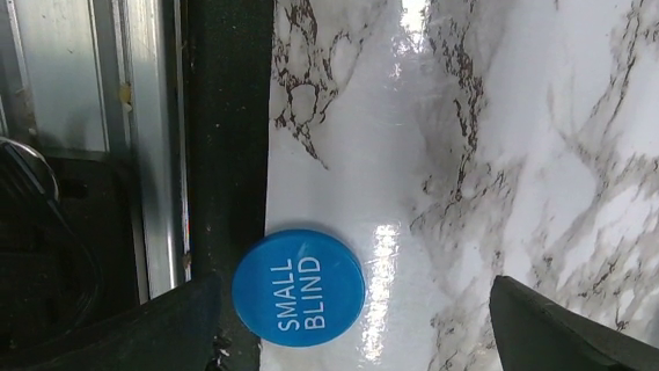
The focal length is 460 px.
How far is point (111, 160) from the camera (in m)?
0.146
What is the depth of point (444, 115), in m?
0.152
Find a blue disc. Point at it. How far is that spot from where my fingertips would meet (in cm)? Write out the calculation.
Where the fingertips would meet: pixel (354, 287), depth: about 14.9 cm
Blue disc: pixel (297, 285), depth: about 16.8 cm
Ahead = object depth - fingertip depth = 16.8 - 14.9 = 1.9 cm
Right of the fingertips: about -2.2 cm
Down from the fingertips: about 0.2 cm
Total distance = sqrt(ahead^2 + right^2 + down^2) = sqrt(1.9^2 + (-2.2)^2 + 0.2^2) = 2.9 cm
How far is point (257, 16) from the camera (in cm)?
14.5
